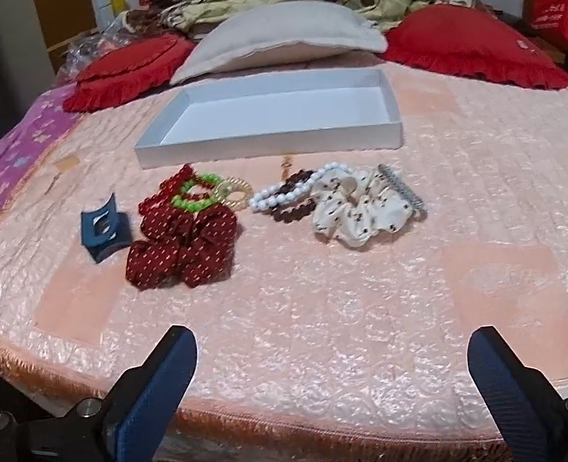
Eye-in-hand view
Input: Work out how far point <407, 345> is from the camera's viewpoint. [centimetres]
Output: 22.0 centimetres
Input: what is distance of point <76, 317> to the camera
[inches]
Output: 11.1 inches
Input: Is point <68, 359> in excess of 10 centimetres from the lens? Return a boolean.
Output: true
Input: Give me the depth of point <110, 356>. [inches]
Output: 9.8 inches
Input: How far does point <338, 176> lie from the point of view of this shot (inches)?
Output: 12.2 inches
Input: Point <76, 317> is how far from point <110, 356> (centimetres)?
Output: 6.3 centimetres
